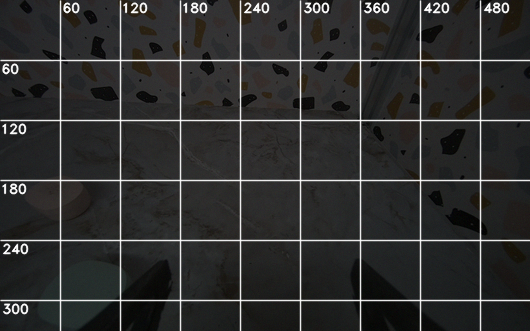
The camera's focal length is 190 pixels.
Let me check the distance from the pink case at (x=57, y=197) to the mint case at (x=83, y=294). 11.4 cm
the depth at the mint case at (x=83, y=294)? 14.5 cm
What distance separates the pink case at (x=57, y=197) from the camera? 19.8 cm
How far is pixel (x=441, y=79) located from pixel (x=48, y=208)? 58.2 cm
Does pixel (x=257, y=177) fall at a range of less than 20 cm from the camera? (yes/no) no
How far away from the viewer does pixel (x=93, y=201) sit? 22.9 cm
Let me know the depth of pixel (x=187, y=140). 33.7 cm
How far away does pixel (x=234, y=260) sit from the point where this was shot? 18.8 cm
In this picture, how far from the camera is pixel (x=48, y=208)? 19.0 cm
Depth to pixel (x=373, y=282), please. 7.6 cm
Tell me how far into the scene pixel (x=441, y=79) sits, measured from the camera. 32.4 cm
